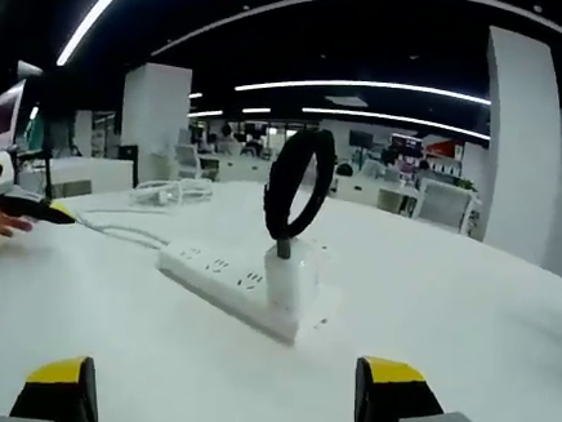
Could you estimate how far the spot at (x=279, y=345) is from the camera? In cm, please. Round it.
Its depth is about 21 cm.
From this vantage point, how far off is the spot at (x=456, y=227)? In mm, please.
About 1781 mm from the camera.
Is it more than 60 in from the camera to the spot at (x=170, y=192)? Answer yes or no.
No.
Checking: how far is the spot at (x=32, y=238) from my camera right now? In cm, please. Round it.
Close to 33 cm.
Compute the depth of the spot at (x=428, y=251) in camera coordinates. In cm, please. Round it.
About 54 cm.
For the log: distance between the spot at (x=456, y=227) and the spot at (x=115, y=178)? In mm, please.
I get 2858 mm.
